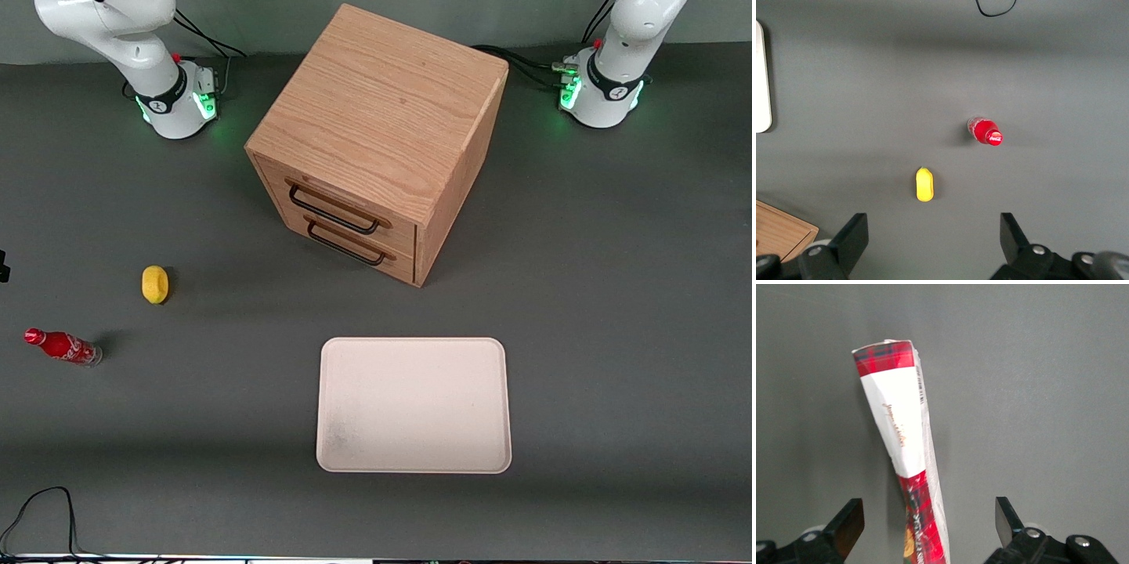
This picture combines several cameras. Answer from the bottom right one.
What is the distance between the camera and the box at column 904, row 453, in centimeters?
15.7

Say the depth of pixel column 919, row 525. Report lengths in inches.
6.4

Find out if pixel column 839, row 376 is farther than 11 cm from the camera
yes

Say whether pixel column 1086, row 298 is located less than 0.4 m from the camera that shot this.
yes

